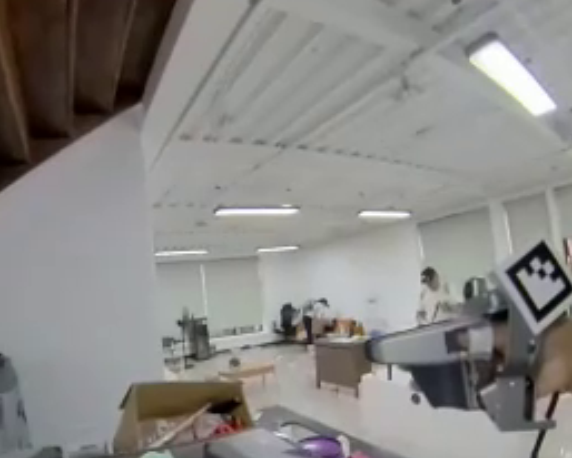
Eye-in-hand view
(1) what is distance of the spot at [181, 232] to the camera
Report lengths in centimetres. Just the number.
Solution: 470.8
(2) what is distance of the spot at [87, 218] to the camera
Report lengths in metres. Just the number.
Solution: 1.561
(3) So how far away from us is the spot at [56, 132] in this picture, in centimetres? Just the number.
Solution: 145.5
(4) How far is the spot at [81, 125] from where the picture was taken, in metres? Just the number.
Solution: 1.577
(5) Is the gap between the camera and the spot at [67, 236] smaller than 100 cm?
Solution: no
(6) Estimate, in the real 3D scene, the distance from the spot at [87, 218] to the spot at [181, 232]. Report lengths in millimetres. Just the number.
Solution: 3180
